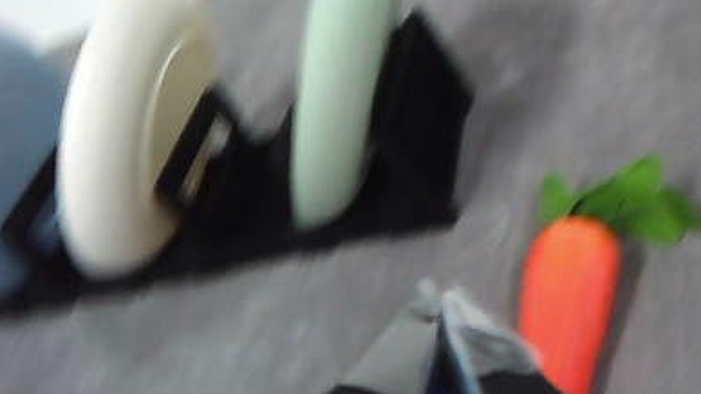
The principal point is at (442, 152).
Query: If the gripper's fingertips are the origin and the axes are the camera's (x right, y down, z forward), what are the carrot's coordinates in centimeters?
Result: (5.7, 3.1, 22.0)
